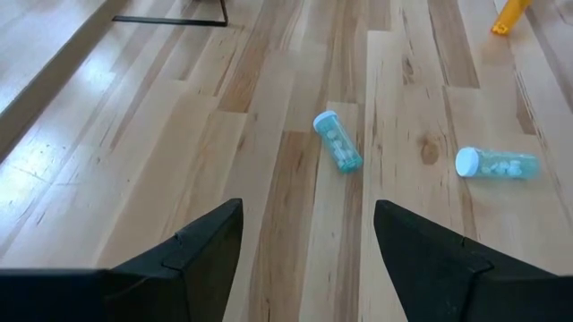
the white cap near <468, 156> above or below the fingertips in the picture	above
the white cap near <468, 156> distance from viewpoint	10.5 inches
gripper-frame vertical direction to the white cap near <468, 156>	down
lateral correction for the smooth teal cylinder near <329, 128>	1.2 inches to the right
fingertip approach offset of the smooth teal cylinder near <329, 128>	7.7 inches
